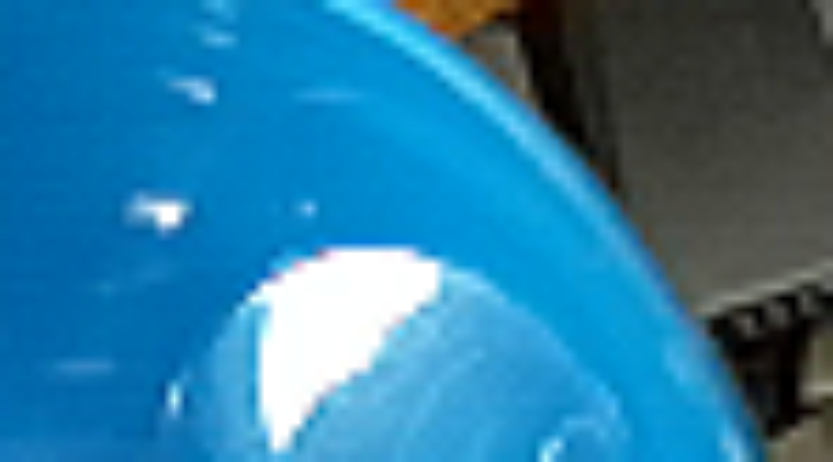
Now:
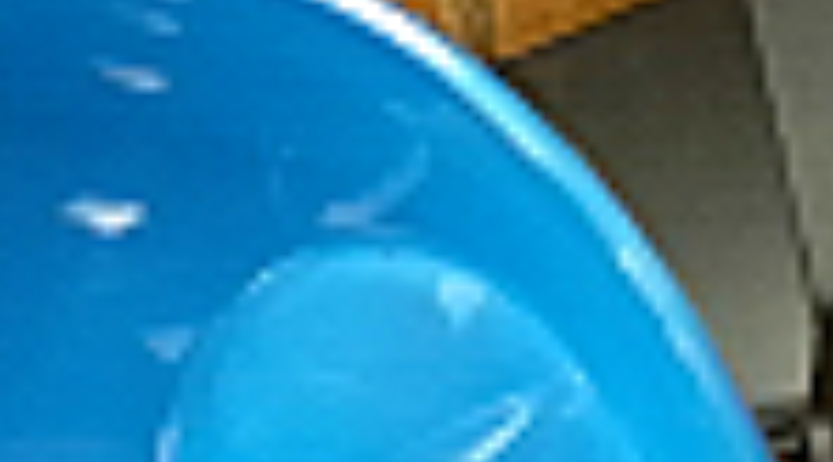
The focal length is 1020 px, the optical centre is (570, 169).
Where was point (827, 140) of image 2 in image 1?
out of view
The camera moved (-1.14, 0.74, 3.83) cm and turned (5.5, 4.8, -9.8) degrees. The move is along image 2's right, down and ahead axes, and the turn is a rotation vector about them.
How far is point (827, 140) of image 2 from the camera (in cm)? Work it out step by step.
Same point in image 1: out of view, so can't triangulate
Estimated depth ~ 46.3 cm
